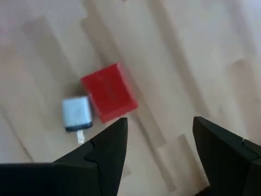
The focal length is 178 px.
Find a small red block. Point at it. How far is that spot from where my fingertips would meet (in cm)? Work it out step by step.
Where the fingertips would meet: pixel (164, 127), depth ≈ 10.9 cm
Small red block: pixel (108, 100), depth ≈ 19.0 cm
Ahead = object depth - fingertip depth = 19.0 - 10.9 = 8.1 cm
Right of the fingertips ≈ -5.2 cm
Down from the fingertips ≈ -1.5 cm
Distance = sqrt(ahead^2 + right^2 + down^2) = sqrt(8.1^2 + (-5.2)^2 + (-1.5)^2) = 9.7 cm
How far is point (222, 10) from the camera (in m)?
0.229
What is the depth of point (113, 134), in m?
0.082
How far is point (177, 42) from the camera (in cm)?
22.4
